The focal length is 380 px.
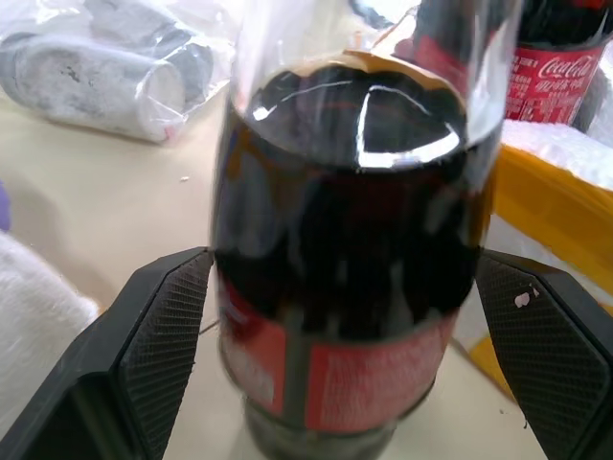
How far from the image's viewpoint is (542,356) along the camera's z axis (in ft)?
0.230

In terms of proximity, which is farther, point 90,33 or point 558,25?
point 90,33

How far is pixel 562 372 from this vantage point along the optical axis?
65 mm

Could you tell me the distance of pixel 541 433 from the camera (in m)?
0.070

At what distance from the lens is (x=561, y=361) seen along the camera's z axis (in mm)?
65

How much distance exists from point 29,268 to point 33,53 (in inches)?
7.61

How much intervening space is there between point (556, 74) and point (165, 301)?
12.1 centimetres

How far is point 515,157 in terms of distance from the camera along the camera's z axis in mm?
95

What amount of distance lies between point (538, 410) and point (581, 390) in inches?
0.51

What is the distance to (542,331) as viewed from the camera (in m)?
0.070

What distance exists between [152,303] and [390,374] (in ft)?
0.154

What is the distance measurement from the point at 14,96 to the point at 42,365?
0.218 meters

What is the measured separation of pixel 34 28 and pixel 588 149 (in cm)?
29.8

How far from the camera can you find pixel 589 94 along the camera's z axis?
0.123 m

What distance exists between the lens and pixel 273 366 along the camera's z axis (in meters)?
0.072

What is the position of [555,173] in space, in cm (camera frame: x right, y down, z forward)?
(6.0, -1.4, 8.9)

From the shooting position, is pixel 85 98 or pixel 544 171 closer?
pixel 544 171

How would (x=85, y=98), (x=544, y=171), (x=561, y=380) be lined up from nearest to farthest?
(x=561, y=380)
(x=544, y=171)
(x=85, y=98)

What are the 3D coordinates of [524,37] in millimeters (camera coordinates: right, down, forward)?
(62, -55, 105)

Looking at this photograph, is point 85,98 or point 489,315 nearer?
point 489,315

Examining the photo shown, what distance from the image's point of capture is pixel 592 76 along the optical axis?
0.382 feet

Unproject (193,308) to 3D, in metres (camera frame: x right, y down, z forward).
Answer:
(-0.025, 0.017, 0.085)

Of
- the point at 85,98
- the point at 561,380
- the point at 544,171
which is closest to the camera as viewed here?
the point at 561,380
